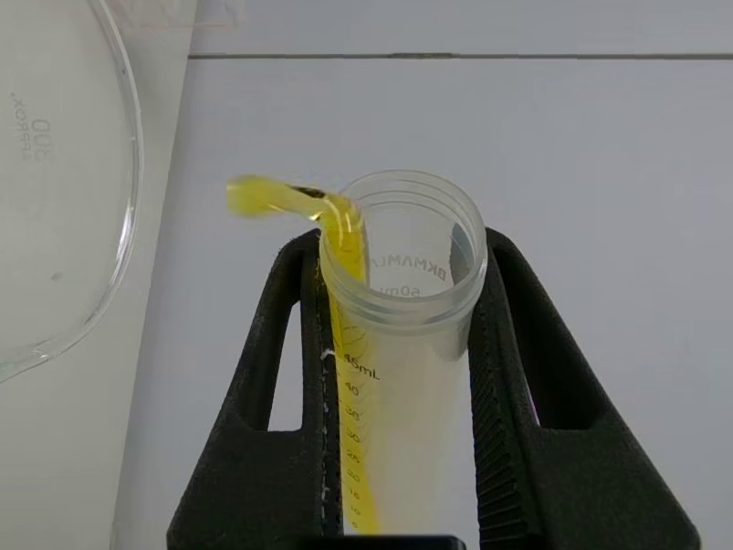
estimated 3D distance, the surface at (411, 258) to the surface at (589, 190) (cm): 27.6
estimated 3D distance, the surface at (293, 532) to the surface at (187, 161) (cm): 37.6
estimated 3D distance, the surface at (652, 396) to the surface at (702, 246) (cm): 10.3
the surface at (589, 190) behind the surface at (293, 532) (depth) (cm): 30.8
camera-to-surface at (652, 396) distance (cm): 36.3
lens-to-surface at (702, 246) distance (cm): 38.4
